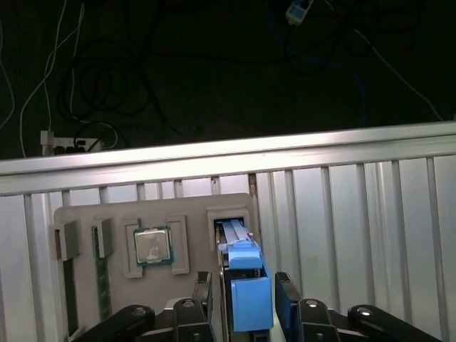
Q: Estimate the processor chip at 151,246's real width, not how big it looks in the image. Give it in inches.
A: 1.4 inches.
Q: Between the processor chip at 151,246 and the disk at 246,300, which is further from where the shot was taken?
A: The processor chip.
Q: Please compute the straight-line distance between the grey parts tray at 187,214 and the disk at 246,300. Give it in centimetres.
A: 15.8 centimetres.
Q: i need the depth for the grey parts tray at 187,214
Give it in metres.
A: 0.290 metres.
